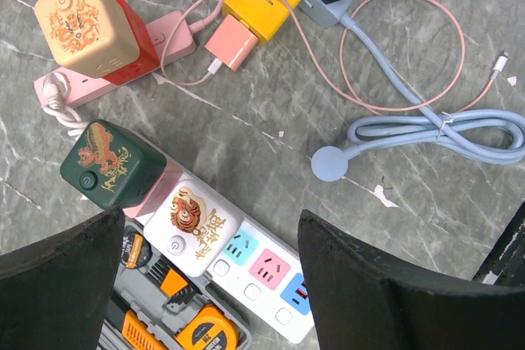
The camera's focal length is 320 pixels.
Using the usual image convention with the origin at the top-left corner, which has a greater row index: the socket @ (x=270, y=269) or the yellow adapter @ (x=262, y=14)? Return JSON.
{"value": "the socket"}
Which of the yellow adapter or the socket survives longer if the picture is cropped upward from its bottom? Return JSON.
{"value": "the yellow adapter"}
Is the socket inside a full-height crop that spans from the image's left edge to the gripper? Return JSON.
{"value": "no"}
